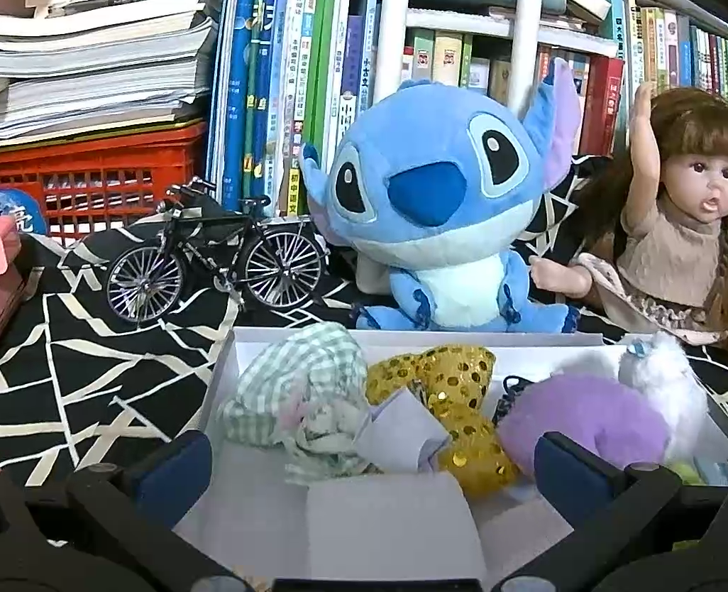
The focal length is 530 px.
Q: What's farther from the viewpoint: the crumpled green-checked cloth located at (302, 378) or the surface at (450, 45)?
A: The surface at (450, 45)
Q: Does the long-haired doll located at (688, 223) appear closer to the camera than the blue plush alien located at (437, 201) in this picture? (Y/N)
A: N
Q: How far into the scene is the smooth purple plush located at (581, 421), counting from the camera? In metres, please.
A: Approx. 0.222 metres
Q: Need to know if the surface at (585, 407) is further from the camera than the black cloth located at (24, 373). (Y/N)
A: N
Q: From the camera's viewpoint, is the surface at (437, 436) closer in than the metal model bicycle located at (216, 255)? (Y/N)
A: Y
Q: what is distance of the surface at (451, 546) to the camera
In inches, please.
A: Approx. 6.4 inches
